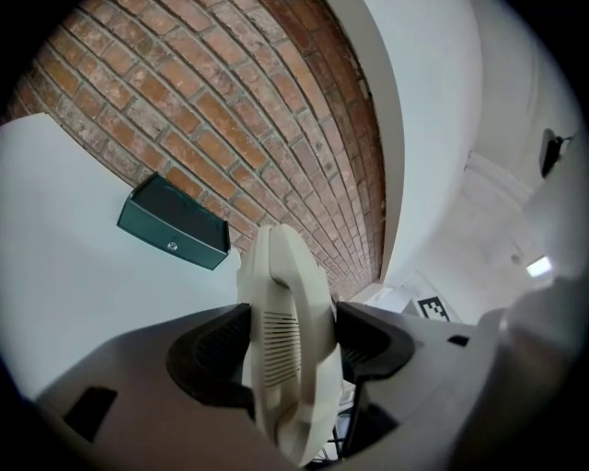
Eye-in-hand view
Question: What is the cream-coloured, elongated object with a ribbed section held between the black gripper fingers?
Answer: It appears to be a telephone handset.

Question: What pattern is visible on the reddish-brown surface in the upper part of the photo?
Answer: It shows rows of rectangular bricks separated by pale mortar lines.

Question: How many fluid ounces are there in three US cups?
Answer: 24 fluid ounces

Question: distance from the box at x=175, y=224 to the handset at x=286, y=340? Reply in plain English.
Answer: Measured point to point, the box at x=175, y=224 and the handset at x=286, y=340 are 292 mm apart.

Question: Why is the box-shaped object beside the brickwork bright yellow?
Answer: It is not yellow; it is dark green.

